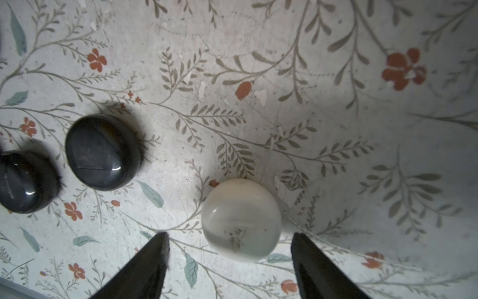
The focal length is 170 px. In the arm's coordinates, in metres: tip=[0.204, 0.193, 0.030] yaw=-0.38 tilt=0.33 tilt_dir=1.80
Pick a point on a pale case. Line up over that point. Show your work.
Pale case: pixel (240, 219)
Where the gripper would land: (233, 238)
Gap right in the image ≈ 0.004 m
Gap up in the image ≈ 0.011 m
Image right, in the arm's axes = (cos(yaw), sin(yaw)) = (cos(-0.38), sin(-0.38)) = (0.929, -0.371)
Image up, in the arm's axes = (-sin(yaw), cos(yaw)) = (0.371, 0.929)
Move = gap right × image right + gap up × image up = 0.004 × (0.929, -0.371) + 0.011 × (0.371, 0.929) = (0.008, 0.009) m
Goal = tip + move = (0.204, 0.193) + (0.008, 0.009) = (0.212, 0.202) m
Length of the move = √(0.008² + 0.009²) = 0.012 m
Lined up before moving (within 0.02 m)? 0.012 < 0.02, so yes
